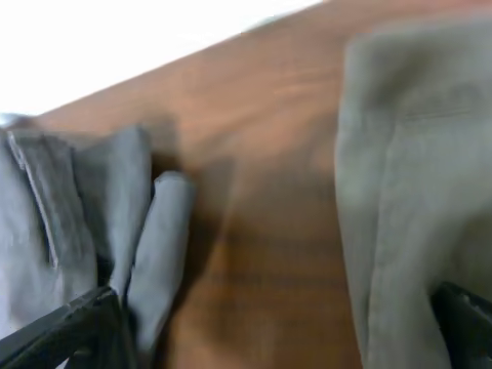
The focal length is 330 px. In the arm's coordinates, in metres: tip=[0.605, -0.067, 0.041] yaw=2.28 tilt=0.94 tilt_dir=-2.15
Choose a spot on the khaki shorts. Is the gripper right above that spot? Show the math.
Khaki shorts: at (458, 174)
Going straight down, the gripper lands at: (311, 312)
Offset right in the image ≈ 0.060 m
Offset up in the image ≈ 0.045 m
Image right, in the arm's axes = (cos(yaw), sin(yaw)) = (cos(2.28), sin(2.28)) = (-0.651, 0.759)
Image up, in the arm's axes = (-sin(yaw), cos(yaw)) = (-0.759, -0.651)
Move = offset right × image right + offset up × image up = 0.060 × (-0.651, 0.759) + 0.045 × (-0.759, -0.651) = (-0.073, 0.016) m
Goal = tip + move = (0.605, -0.067) + (-0.073, 0.016) = (0.532, -0.051) m
Distance to move = √((-0.073)² + 0.016²) = 0.075 m
Lined up (within 0.02 m)? 0.075 ≥ 0.02, so no
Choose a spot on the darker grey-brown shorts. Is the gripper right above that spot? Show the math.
Darker grey-brown shorts: at (38, 226)
Going straight down, the gripper lands at: (311, 312)
Offset right in the image ≈ -0.078 m
Offset up in the image ≈ 0.025 m
Image right, in the arm's axes = (cos(yaw), sin(yaw)) = (cos(2.28), sin(2.28)) = (-0.651, 0.759)
Image up, in the arm's axes = (-sin(yaw), cos(yaw)) = (-0.759, -0.651)
Move = offset right × image right + offset up × image up = -0.078 × (-0.651, 0.759) + 0.025 × (-0.759, -0.651) = (0.032, -0.075) m
Goal = tip + move = (0.605, -0.067) + (0.032, -0.075) = (0.637, -0.142) m
Distance to move = √(0.032² + (-0.075)²) = 0.082 m
Lined up (within 0.02 m)? 0.082 ≥ 0.02, so no
